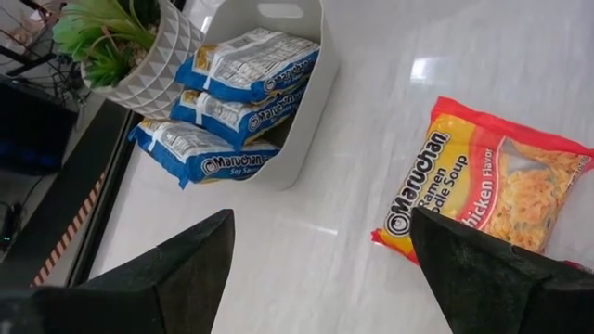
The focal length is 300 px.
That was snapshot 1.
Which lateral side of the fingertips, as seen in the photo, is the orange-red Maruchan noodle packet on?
right
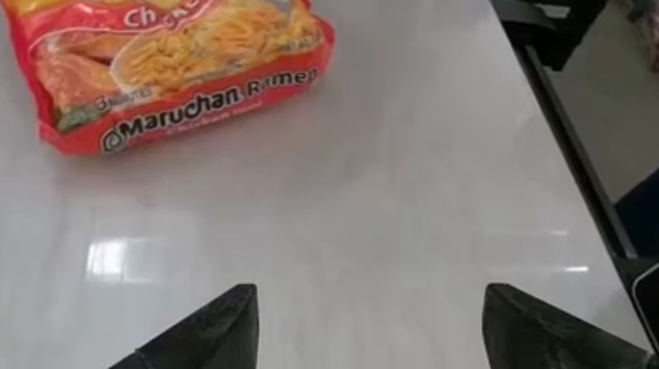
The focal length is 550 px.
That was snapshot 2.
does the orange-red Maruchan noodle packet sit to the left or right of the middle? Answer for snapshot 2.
left
